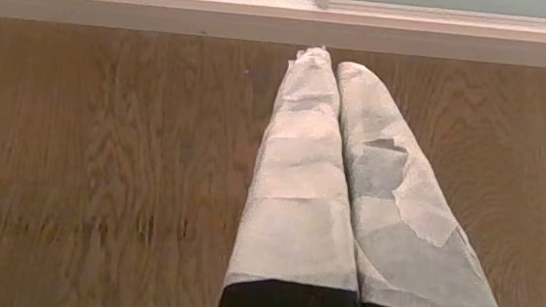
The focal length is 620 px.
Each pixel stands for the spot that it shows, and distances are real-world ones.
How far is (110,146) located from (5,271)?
0.182 metres

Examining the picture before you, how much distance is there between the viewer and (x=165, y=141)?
766mm

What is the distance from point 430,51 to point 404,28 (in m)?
0.063

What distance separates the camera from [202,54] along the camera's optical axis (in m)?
0.811

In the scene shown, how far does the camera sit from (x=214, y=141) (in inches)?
30.26

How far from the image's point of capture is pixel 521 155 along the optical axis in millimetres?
785

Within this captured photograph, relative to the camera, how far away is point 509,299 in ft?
2.361

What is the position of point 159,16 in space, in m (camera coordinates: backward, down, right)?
(-0.797, -0.177, -0.146)

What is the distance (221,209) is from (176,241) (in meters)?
0.063

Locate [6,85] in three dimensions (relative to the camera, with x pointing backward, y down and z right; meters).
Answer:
(-0.783, -0.086, -0.337)

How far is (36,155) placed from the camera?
2.464 ft

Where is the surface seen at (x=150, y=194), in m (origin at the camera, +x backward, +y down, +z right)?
(-0.740, 0.047, -0.144)

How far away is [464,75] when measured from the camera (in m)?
0.821

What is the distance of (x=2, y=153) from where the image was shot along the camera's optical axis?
2.460 ft

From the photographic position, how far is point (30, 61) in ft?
2.616

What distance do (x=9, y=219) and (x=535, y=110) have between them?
2.181 feet

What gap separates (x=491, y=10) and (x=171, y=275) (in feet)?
1.602

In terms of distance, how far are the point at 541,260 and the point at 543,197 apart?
7.8cm
